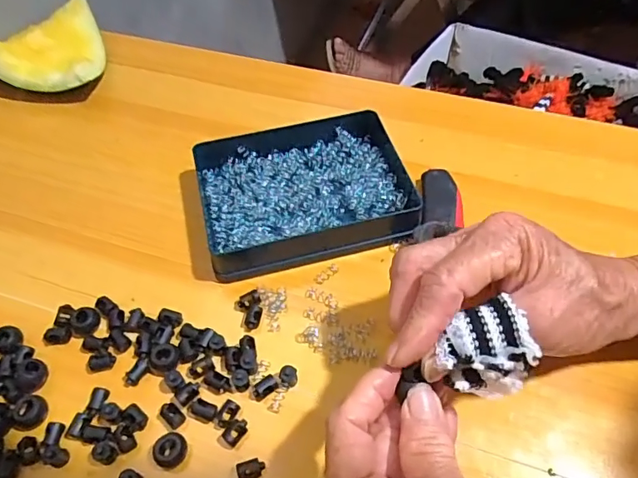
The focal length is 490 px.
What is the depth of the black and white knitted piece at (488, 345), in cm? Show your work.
Opposite edges: (437, 364), (528, 323)
Actual size ≈ 4.6 cm
Size in the image = sqrt((528 - 437)^2 + (364 - 323)^2) = 100 px
Distance from the camera = focal length * actual size / size in the image = 490 * 4.6 / 100 = 22.5 cm
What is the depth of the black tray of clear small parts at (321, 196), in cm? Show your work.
Opposite edges: (206, 233), (418, 191)
Actual size ≈ 16.0 cm
Size in the image = sqrt((418 - 206)^2 + (233 - 191)^2) = 216 px
Distance from the camera = focal length * actual size / size in the image = 490 * 16.0 / 216 = 36.3 cm
